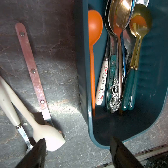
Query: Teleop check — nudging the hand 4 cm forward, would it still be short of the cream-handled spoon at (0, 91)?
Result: Yep
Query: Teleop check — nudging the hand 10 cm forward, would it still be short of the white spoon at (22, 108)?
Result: Nope
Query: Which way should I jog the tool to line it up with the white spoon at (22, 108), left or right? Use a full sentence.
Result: The side of the gripper that the white spoon at (22, 108) is on is the left.
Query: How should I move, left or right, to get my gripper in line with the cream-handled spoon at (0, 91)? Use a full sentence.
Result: To grasp the cream-handled spoon at (0, 91), the jaws have to slide left.
